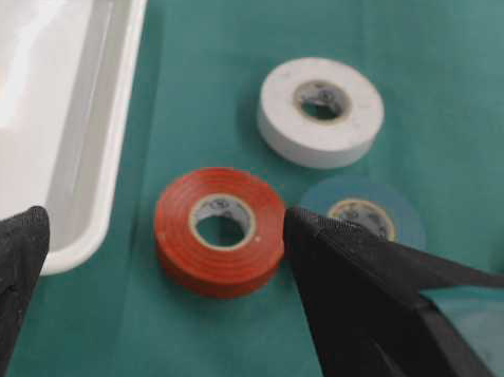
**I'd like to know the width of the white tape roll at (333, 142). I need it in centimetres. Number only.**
7.5

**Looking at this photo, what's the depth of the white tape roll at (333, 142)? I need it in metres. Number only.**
0.400

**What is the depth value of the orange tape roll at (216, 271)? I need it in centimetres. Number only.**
34.6

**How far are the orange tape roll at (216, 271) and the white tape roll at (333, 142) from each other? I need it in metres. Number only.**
0.116

